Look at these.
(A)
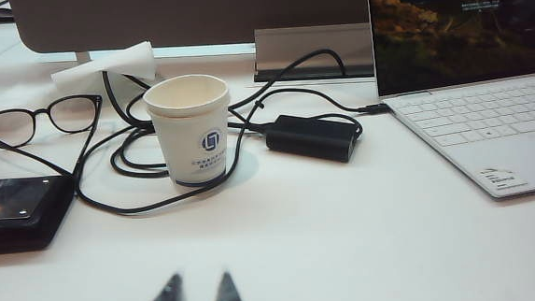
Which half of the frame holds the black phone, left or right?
left
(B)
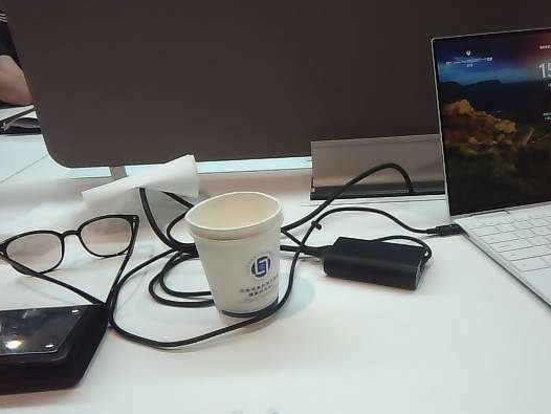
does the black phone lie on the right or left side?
left
